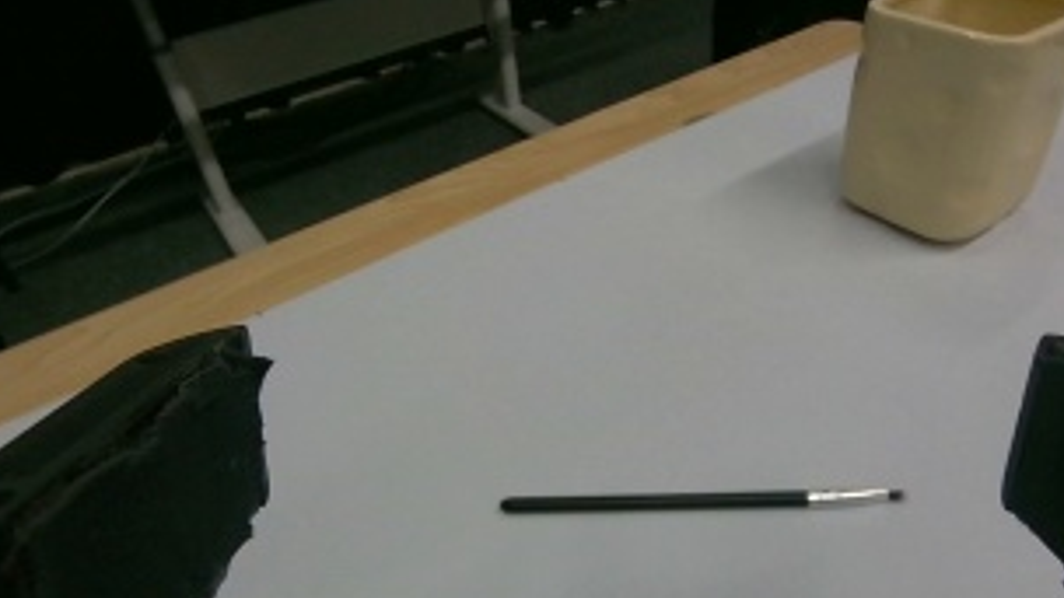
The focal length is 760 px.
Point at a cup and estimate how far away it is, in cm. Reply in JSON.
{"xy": [925, 155], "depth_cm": 37.2}
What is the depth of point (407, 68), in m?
2.27
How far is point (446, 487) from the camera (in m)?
0.30
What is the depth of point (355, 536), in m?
0.29
